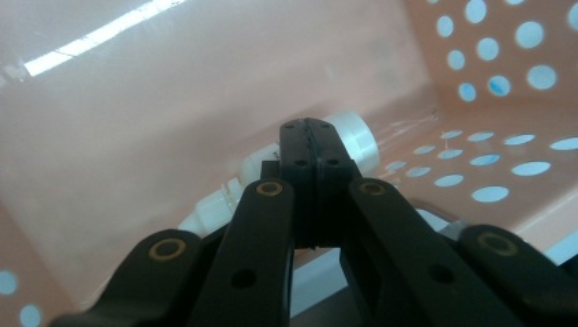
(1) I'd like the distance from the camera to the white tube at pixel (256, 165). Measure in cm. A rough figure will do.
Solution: 10 centimeters, roughly.
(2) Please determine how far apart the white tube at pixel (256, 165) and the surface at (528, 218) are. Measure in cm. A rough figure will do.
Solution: Straight line: 8 centimeters.
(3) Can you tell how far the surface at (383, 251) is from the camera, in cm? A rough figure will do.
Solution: Approximately 6 centimeters.
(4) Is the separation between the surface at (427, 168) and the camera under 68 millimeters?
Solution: no
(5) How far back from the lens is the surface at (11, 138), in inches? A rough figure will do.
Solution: 5 inches from the camera.
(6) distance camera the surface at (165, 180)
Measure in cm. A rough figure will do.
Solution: Roughly 13 centimeters from the viewpoint.
